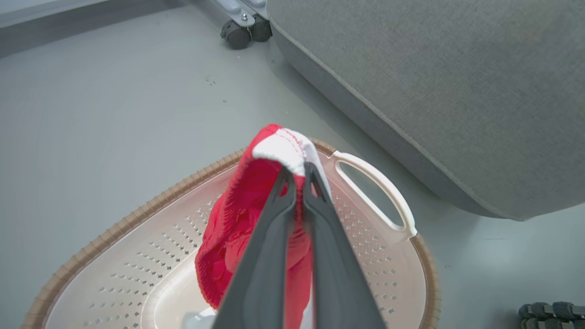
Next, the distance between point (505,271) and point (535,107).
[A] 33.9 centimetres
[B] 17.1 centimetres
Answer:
[A] 33.9 centimetres
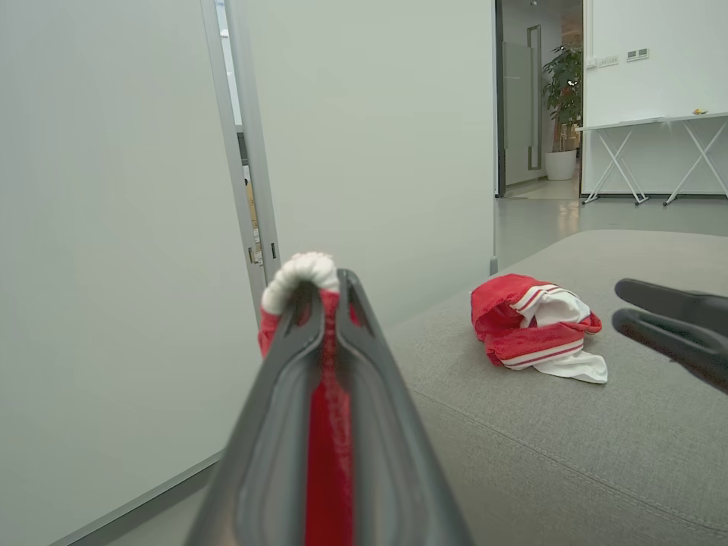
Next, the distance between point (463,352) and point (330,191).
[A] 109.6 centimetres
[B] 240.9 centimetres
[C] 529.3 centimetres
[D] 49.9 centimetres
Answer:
[D] 49.9 centimetres
